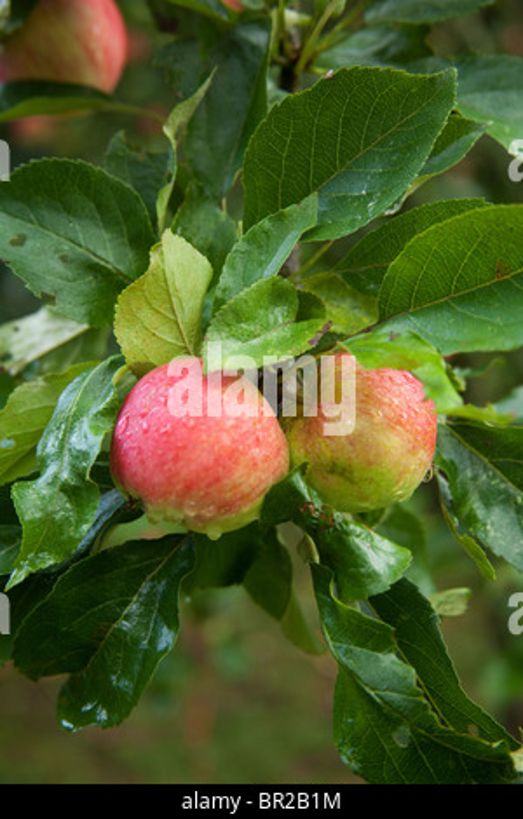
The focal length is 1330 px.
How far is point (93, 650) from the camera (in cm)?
53.4
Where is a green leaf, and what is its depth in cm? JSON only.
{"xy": [67, 471], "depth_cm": 47.6}
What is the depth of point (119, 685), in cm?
52.2
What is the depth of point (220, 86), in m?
0.604
